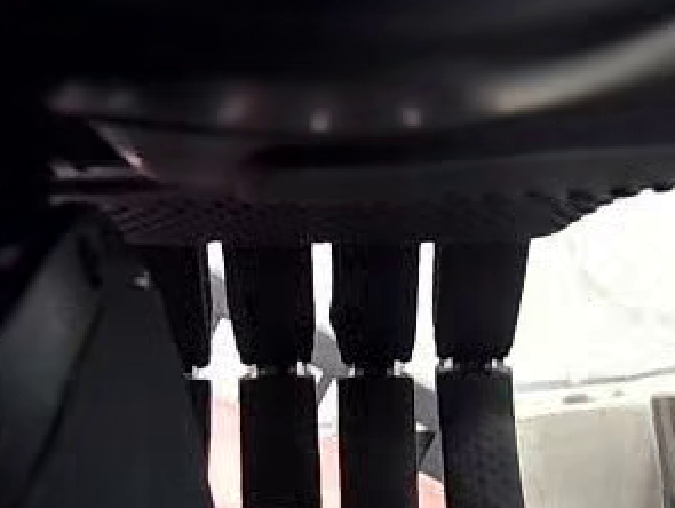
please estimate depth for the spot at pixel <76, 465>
5.3 cm.
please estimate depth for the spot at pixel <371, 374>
14.3 cm.
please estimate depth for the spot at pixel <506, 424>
13.1 cm.
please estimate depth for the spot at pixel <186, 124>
6.0 cm.
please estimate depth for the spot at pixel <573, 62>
5.5 cm.
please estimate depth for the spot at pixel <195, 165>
6.4 cm.
